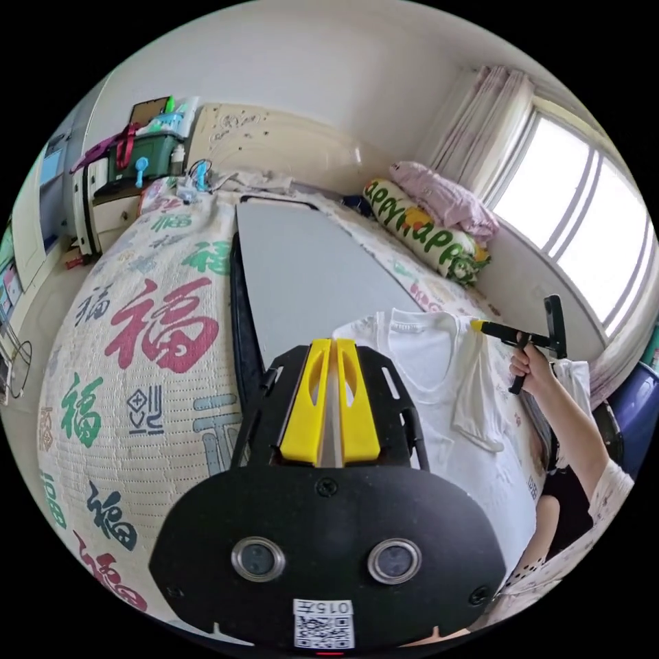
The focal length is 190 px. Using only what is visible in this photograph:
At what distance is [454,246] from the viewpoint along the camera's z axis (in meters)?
1.429

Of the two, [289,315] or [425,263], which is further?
[425,263]

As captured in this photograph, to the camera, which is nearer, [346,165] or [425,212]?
[425,212]

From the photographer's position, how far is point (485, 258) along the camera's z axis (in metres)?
1.723

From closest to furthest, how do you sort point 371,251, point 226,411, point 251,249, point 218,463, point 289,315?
point 218,463 < point 226,411 < point 289,315 < point 251,249 < point 371,251

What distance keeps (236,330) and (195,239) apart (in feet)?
2.037

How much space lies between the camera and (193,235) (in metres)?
0.737

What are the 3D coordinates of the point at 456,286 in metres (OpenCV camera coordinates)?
(1.276, -0.520, 1.702)

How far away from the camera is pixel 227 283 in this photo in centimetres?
61.8

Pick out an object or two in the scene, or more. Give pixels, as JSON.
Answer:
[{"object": "bed", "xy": [138, 357]}]

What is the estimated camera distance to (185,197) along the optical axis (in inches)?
40.22

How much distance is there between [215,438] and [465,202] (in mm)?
2348

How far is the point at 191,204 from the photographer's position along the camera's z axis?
3.313 ft

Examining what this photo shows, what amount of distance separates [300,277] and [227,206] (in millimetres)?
1001

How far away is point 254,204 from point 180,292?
112.6cm

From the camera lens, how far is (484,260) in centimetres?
173.5

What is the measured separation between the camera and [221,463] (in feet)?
0.972

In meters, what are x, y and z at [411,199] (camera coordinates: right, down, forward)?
(0.907, -1.559, 1.752)
